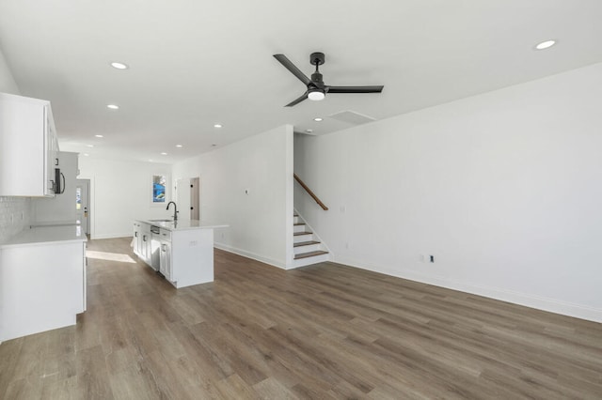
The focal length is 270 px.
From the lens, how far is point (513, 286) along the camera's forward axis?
3.51 meters

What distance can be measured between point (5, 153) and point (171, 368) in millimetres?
2185

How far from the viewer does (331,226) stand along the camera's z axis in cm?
589

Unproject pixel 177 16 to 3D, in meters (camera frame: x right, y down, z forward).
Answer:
(-0.96, -1.43, 2.14)

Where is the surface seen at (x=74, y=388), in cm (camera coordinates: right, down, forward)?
(-158, 131, 191)

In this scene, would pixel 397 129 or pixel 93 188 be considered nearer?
pixel 397 129

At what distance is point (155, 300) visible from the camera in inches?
142

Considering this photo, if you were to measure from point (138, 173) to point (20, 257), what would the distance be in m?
8.10

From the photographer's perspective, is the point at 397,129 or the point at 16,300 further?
the point at 397,129

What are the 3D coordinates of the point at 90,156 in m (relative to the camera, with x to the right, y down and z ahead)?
(-6.79, -1.41, 8.86)

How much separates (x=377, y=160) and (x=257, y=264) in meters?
3.11

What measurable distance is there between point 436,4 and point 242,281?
4.14 m

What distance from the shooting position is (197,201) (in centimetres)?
877

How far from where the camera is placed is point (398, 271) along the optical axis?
4.70 m

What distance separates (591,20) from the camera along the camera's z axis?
2.21m

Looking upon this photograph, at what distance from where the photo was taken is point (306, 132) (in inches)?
230

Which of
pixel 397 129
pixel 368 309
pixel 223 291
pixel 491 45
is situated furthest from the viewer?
pixel 397 129

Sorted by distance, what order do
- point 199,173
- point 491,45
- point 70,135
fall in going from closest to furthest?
1. point 491,45
2. point 70,135
3. point 199,173

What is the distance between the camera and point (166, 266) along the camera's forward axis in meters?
4.28

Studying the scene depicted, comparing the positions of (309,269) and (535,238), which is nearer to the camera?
(535,238)

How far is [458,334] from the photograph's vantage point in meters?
2.70

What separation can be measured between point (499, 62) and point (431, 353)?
117 inches

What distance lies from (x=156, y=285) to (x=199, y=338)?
2.01 metres
